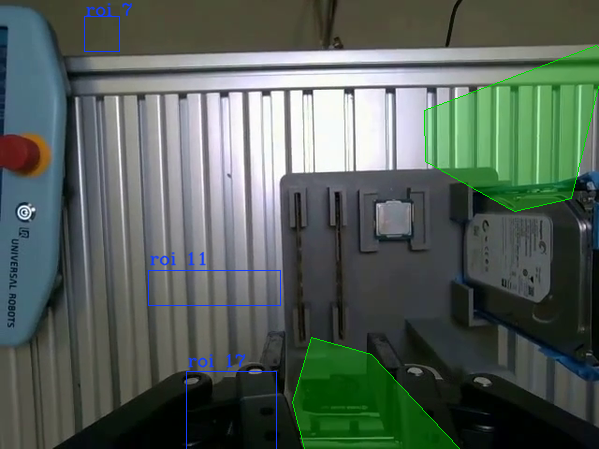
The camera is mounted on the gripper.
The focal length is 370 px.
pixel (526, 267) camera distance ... 25.5 cm
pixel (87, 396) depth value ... 36.5 cm
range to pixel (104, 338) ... 36.1 cm
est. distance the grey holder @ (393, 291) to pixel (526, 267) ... 12.4 cm
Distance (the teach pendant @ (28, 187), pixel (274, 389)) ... 32.2 cm
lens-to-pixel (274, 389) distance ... 9.9 cm
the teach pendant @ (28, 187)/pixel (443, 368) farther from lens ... the teach pendant @ (28, 187)
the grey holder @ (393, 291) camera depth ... 35.3 cm
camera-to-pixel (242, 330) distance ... 36.2 cm
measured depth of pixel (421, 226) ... 34.1 cm
